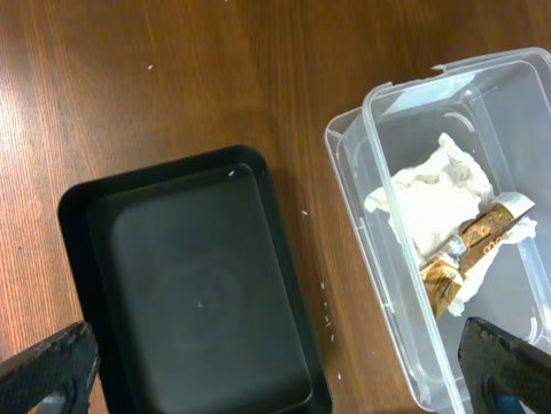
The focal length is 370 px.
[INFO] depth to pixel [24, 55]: 36.8 cm
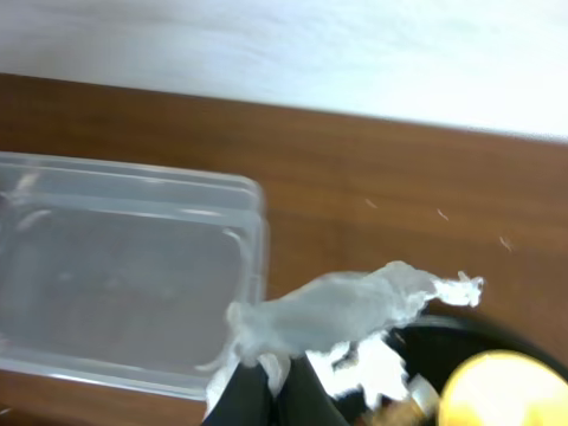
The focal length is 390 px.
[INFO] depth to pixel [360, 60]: 41.9 cm
